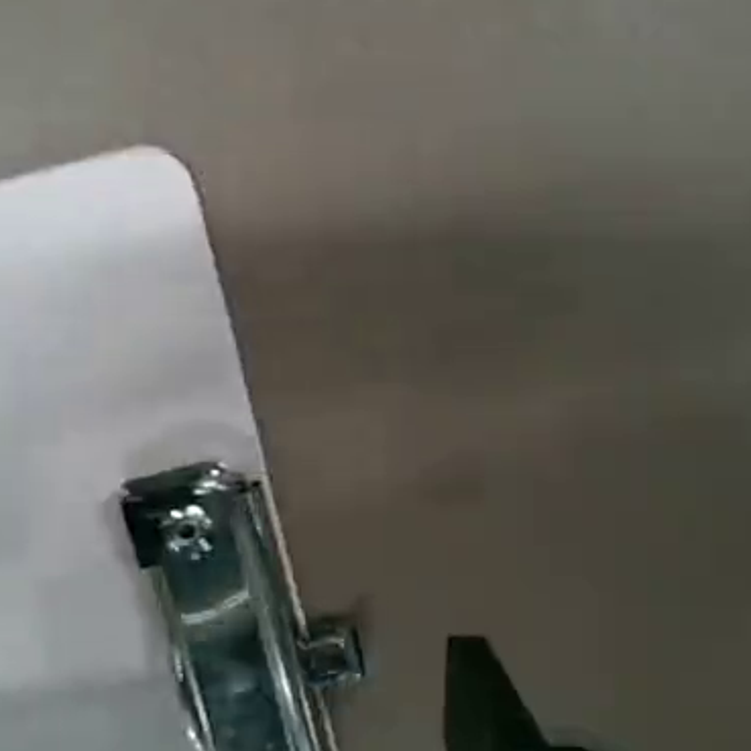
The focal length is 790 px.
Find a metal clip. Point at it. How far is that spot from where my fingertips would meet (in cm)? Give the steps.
Where the fingertips would meet: pixel (217, 648), depth ≈ 15.6 cm
Metal clip: pixel (253, 670), depth ≈ 16.7 cm
Forward = object depth - fingertip depth = 16.7 - 15.6 = 1.1 cm
Right of the fingertips ≈ 0.7 cm
Down from the fingertips ≈ 0.9 cm
Distance = sqrt(forward^2 + right^2 + down^2) = sqrt(1.1^2 + 0.7^2 + 0.9^2) = 1.6 cm
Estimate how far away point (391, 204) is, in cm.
15.4
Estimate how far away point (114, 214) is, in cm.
15.2
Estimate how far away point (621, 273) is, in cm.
16.0
